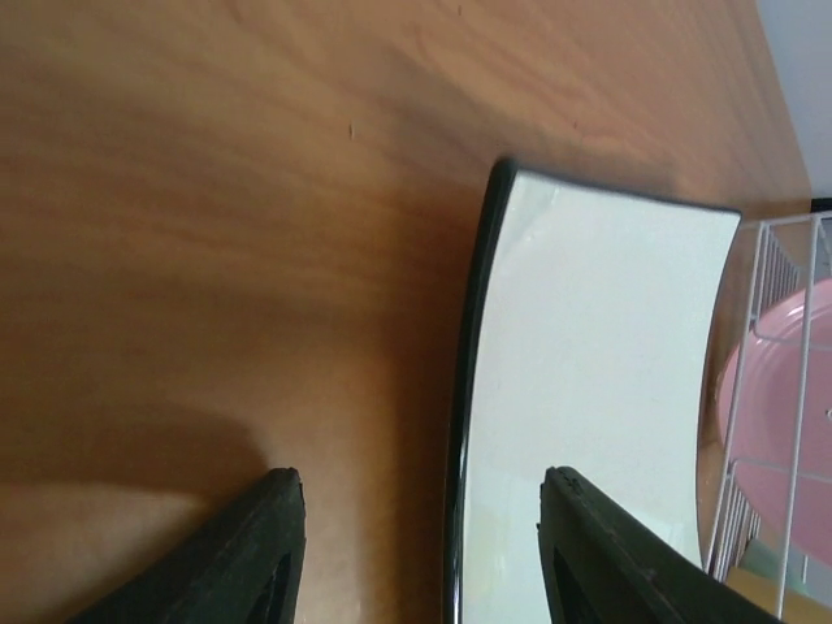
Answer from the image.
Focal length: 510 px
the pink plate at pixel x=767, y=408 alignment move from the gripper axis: right 23.3 cm; down 12.6 cm
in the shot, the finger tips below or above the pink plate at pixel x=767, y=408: below
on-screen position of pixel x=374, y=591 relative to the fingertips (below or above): below
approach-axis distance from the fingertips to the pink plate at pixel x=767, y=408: 20.8 cm
